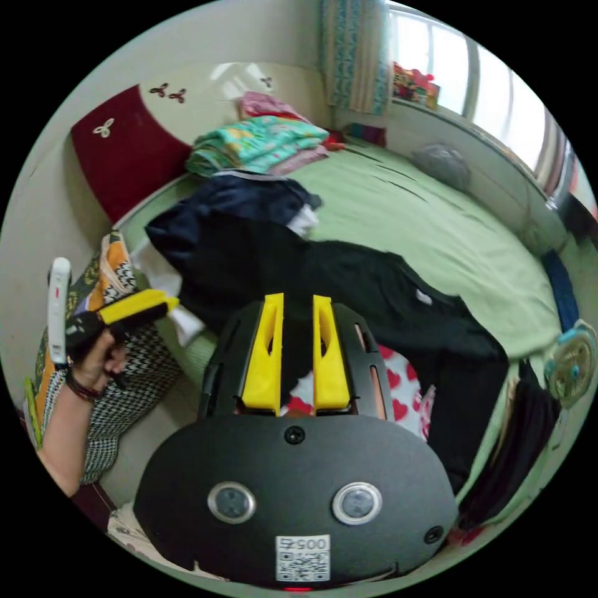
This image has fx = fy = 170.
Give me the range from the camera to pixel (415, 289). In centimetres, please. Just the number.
28.8
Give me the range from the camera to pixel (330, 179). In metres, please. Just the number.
0.516
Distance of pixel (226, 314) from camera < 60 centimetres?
Yes
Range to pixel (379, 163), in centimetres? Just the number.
65.6
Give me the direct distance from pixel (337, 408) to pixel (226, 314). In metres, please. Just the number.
0.246
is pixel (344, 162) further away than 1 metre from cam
No
